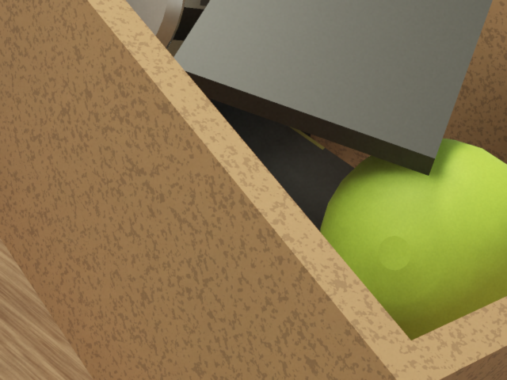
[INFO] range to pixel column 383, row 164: 385mm
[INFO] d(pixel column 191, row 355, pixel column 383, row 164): 100mm
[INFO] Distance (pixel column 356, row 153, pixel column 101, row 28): 211mm
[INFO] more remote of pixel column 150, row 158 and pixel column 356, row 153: pixel column 356, row 153
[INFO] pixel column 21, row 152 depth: 387mm
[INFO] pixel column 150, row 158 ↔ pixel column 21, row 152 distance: 79mm
